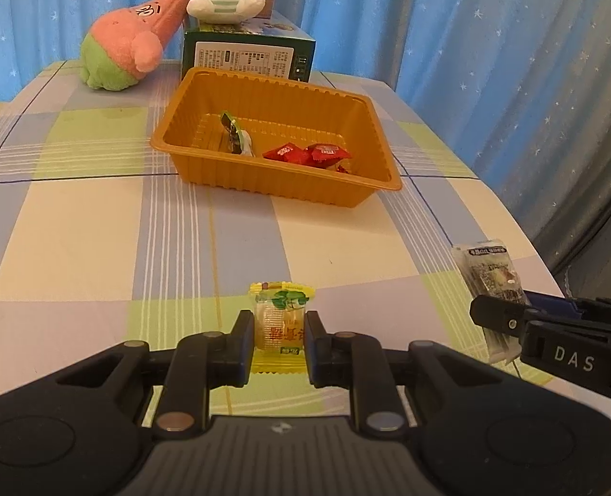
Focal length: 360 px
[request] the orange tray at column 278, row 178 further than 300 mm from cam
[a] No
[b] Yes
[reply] [b] Yes
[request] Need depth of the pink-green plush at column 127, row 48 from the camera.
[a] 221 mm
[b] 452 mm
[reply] [b] 452 mm
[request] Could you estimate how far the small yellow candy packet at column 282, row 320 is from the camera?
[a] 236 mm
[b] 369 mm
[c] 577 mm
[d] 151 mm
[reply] [d] 151 mm
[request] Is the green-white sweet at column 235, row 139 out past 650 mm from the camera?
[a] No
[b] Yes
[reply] [a] No
